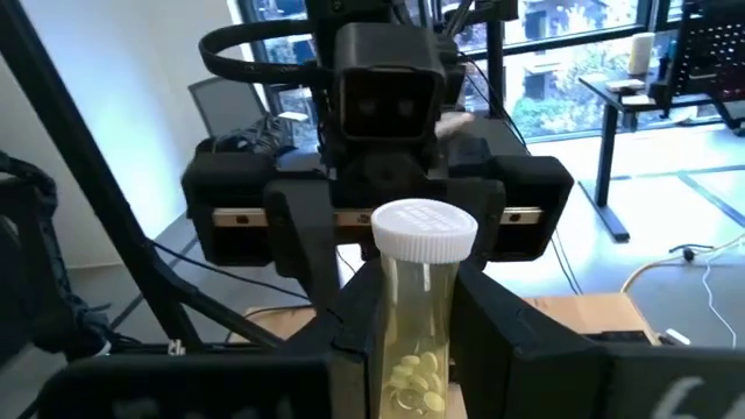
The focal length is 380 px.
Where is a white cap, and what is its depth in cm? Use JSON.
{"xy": [425, 228], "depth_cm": 9.0}
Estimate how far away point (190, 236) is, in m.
2.945
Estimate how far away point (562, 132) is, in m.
3.481
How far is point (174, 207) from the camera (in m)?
3.132
